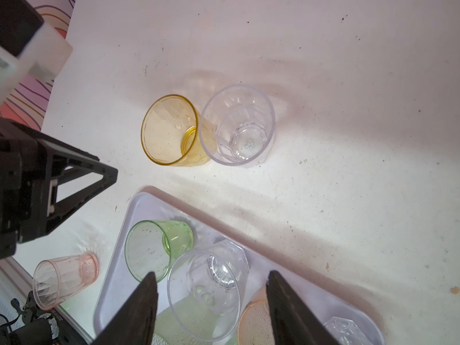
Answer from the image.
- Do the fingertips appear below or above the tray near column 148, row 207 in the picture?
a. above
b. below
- b
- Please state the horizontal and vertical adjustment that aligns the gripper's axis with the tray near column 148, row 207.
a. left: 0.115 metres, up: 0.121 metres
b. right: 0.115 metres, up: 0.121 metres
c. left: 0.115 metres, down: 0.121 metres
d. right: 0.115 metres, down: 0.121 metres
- c
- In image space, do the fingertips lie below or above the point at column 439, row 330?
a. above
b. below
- a
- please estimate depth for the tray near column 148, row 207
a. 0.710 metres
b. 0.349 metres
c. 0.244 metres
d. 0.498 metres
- b
